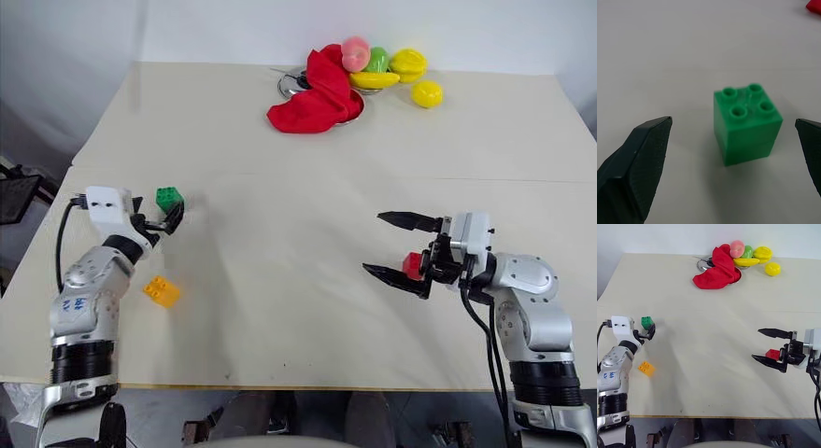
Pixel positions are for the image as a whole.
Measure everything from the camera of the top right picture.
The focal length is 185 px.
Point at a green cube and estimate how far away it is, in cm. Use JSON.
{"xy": [746, 122], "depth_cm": 11.0}
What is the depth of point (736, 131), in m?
0.108
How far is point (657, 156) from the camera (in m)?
0.077
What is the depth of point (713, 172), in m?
0.123
